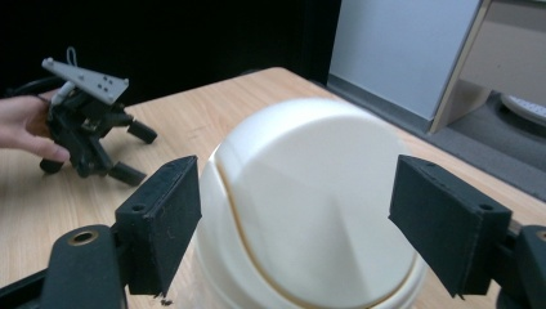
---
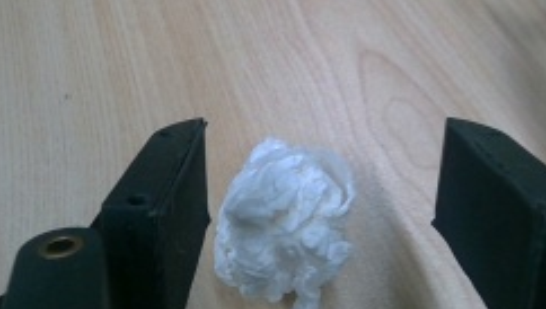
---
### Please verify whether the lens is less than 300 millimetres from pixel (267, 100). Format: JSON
{"answer": true}

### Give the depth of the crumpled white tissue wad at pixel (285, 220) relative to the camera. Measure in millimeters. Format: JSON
{"answer_mm": 123}

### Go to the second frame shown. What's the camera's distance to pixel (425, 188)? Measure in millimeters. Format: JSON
{"answer_mm": 140}

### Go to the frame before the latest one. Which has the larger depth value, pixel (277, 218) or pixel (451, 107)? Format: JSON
{"answer": "pixel (451, 107)"}

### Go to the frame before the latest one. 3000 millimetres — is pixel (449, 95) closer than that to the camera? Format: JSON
{"answer": true}

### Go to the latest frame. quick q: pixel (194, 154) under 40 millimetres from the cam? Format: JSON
{"answer": false}

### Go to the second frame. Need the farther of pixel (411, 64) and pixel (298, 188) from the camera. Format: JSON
{"answer": "pixel (411, 64)"}

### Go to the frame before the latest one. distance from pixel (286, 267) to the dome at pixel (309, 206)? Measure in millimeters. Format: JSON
{"answer_mm": 28}

